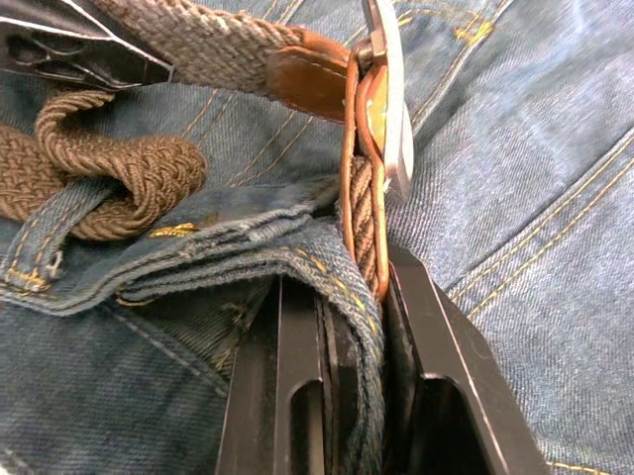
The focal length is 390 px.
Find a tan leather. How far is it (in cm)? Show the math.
Location: (307, 73)
Opposite edges: (299, 110), (322, 36)
Apparent size = √((322 − 299)² + (110 − 36)²) = 77 px
Actual size ≈ 2.1 cm
Distance = focal length × actual size ÷ apparent size = 390 × 2.1 ÷ 77 = 10.6 cm
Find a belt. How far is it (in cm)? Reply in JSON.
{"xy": [106, 45], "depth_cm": 10.1}
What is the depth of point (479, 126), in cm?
13.4
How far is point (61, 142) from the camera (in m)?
0.102
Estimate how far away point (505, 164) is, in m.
0.130
